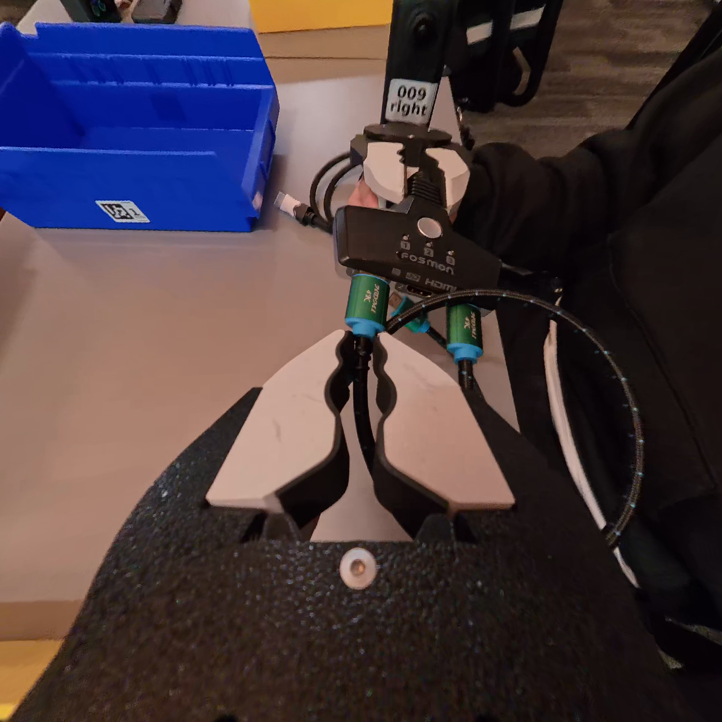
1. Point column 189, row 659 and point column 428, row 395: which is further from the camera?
point column 428, row 395
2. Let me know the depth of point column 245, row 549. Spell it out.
fifty-two millimetres
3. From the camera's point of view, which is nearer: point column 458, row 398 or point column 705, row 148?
point column 458, row 398
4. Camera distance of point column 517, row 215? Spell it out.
three hundred thirty millimetres
